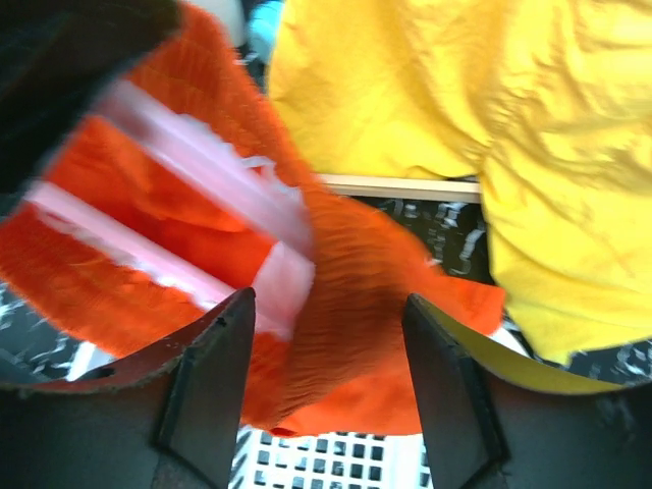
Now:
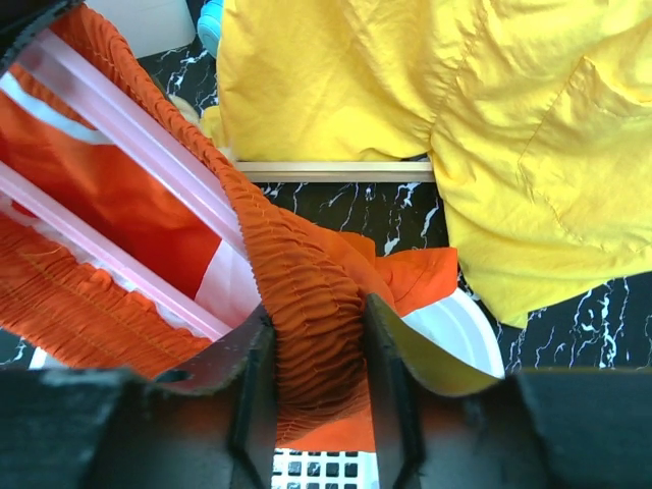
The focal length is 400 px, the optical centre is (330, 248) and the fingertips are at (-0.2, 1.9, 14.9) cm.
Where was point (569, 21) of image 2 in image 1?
out of view
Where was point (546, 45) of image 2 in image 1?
[633, 86]
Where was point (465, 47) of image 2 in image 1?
[537, 77]
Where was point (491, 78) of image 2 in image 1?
[563, 113]
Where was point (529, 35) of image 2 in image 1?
[614, 74]
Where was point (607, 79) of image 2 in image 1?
out of view
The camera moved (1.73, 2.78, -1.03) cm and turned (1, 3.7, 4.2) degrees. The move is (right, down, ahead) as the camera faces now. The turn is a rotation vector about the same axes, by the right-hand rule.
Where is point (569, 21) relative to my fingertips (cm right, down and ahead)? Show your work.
In image 1: out of view, so can't triangulate
Depth by eye ≈ 24.1 cm
Right of the camera ≈ 14.7 cm
Down from the camera ≈ -13.9 cm
From the fingertips = (right, down, depth) - fingertips = (14.7, -13.9, 24.1) - (-0.2, 1.9, 14.9) = (14.9, -15.8, 9.2) cm
Between the fingers? no
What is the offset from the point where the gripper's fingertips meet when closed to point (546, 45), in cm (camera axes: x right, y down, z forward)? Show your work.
In image 1: (633, 86)
Lens distortion: small
Without the rotation = (633, 86) rotated by (-1, -3.7, -4.2) degrees = (581, 81)
Shift in y = 81 - 45 = 36 px
Pixels from centre = 81 - 248 = -167 px
Depth = (focal length × move down - pixels from centre × move ahead) / shift = (400 × 2.78 - (-167) × (-1.03)) / 36 = (1112 - 172.01) / 36 = 939.99 / 36 = 26.1 cm
Right of the camera ≈ 14.3 cm
Down from the camera ≈ -13.5 cm
From the fingertips = (right, down, depth) - fingertips = (14.3, -13.5, 26.1) - (-0.2, 1.9, 14.9) = (14.5, -15.4, 11.2) cm
Between the fingers? no
